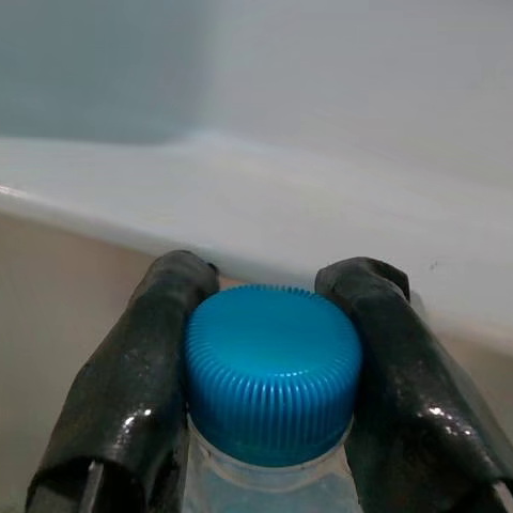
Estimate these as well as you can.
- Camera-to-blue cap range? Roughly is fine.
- approximately 0.07 m
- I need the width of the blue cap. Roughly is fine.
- approximately 0.03 m
